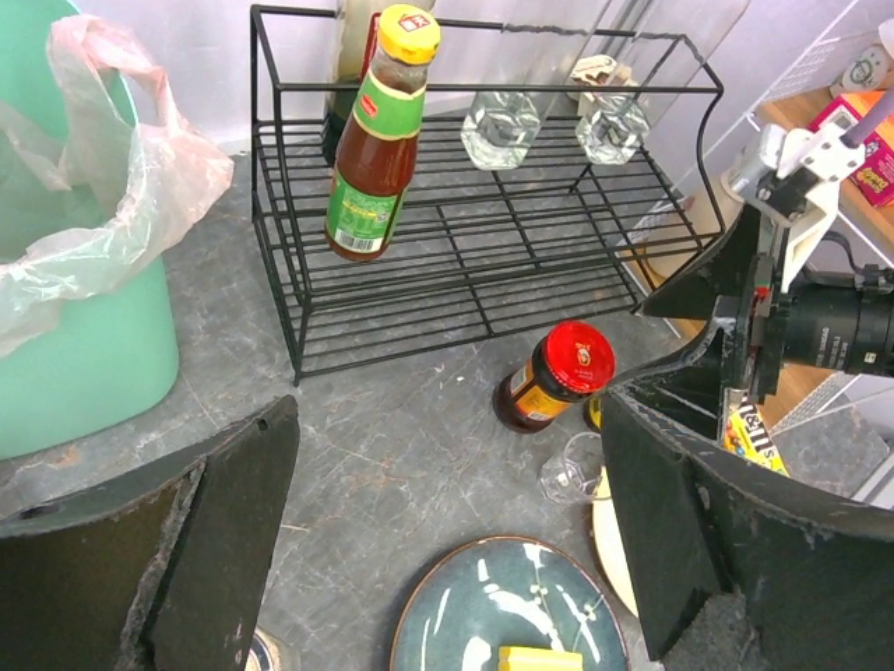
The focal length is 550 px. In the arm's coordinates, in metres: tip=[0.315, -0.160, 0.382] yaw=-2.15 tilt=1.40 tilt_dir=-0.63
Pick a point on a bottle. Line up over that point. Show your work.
Bottle: pixel (377, 147)
Spot straight below the gripper: (332, 575)
Offset right in the picture ≈ -0.017 m, after correcting for the viewing angle (in raw pixels, the point is right of the landing spot)
Offset up in the picture ≈ 0.210 m
Picture right, in the arm's axes = (cos(yaw), sin(yaw)) = (cos(-2.15), sin(-2.15)) = (-0.547, -0.837)
Picture up, in the arm's axes = (-sin(yaw), cos(yaw)) = (0.837, -0.547)
Move = offset right · picture right + offset up · picture up = -0.017 · (-0.547, -0.837) + 0.210 · (0.837, -0.547) = (0.185, -0.101) m
New position = tip + move = (0.315, -0.160) + (0.185, -0.101) = (0.500, -0.261) m
Length of the move = √(0.185² + (-0.101)²) = 0.211 m
Lined up before moving (within 0.02 m)? 0.211 ≥ 0.02, so no
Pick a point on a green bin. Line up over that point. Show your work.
Green bin: pixel (91, 373)
Spot straight below the gripper: (332, 575)
Offset right in the picture ≈ -0.180 m
Offset up in the picture ≈ 0.104 m
Picture right, in the arm's axes = (cos(yaw), sin(yaw)) = (cos(-2.15), sin(-2.15)) = (-0.547, -0.837)
Picture up, in the arm's axes = (-sin(yaw), cos(yaw)) = (0.837, -0.547)
Move = offset right · picture right + offset up · picture up = -0.180 · (-0.547, -0.837) + 0.104 · (0.837, -0.547) = (0.186, 0.094) m
New position = tip + move = (0.315, -0.160) + (0.186, 0.094) = (0.501, -0.066) m
Length of the move = √(0.186² + 0.094²) = 0.208 m
Lined up before moving (within 0.02 m)? 0.208 ≥ 0.02, so no
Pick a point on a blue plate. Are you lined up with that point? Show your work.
Blue plate: pixel (504, 590)
Spot straight below the gripper: (332, 575)
Offset right in the picture ≈ 0.152 m
Offset up in the picture ≈ -0.011 m
Picture right, in the arm's axes = (cos(yaw), sin(yaw)) = (cos(-2.15), sin(-2.15)) = (-0.547, -0.837)
Picture up, in the arm's axes = (-sin(yaw), cos(yaw)) = (0.837, -0.547)
Move = offset right · picture right + offset up · picture up = 0.152 · (-0.547, -0.837) + (-0.011) · (0.837, -0.547) = (-0.092, -0.121) m
New position = tip + move = (0.315, -0.160) + (-0.092, -0.121) = (0.223, -0.281) m
Length of the move = √((-0.092)² + (-0.121)²) = 0.152 m
Lined up (within 0.02 m)? 0.152 ≥ 0.02, so no
